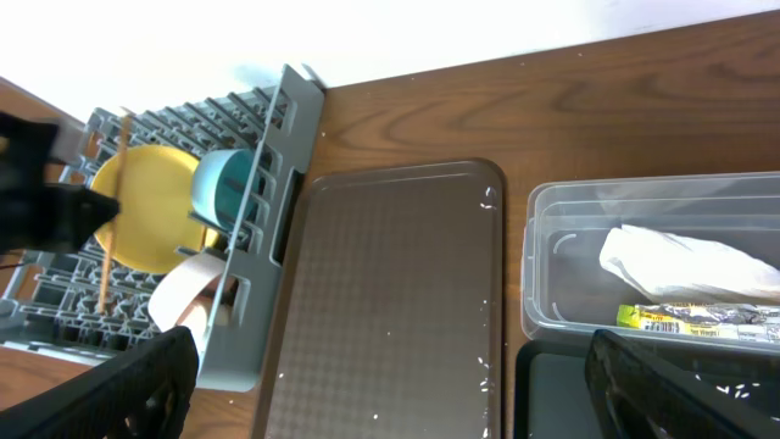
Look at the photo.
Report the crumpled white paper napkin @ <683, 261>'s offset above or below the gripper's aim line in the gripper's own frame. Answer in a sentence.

Shift 0.117 meters down.

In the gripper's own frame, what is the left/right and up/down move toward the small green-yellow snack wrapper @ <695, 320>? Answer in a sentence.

Shift 0.264 meters right and 0.149 meters down.

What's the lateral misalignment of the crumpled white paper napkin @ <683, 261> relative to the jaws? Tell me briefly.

Roughly 0.274 meters right.

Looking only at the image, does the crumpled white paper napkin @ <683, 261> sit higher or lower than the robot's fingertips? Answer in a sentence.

In the image, the crumpled white paper napkin @ <683, 261> appears higher than the robot's fingertips.

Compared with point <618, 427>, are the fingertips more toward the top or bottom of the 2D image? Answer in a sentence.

The fingertips are closer to the top edge than point <618, 427>.

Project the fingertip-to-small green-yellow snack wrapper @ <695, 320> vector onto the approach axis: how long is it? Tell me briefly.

Roughly 0.200 meters.

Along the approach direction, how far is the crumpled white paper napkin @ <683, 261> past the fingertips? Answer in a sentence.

That'd be 0.245 meters.

